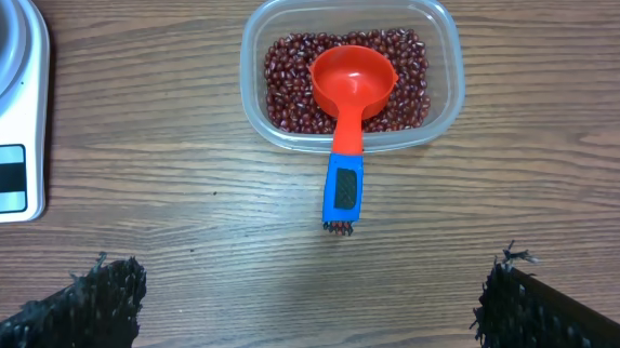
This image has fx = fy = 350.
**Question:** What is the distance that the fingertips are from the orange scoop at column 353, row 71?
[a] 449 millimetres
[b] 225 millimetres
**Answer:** b

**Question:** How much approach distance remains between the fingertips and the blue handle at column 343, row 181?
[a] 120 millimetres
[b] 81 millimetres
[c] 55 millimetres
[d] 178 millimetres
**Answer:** a

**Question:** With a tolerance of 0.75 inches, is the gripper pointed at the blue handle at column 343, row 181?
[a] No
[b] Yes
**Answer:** a

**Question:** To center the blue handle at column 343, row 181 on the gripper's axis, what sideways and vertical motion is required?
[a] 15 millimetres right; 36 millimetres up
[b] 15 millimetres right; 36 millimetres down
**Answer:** b

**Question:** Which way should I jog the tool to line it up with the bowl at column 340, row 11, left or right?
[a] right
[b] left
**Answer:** a

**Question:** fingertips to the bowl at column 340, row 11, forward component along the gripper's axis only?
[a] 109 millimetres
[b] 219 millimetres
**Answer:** b

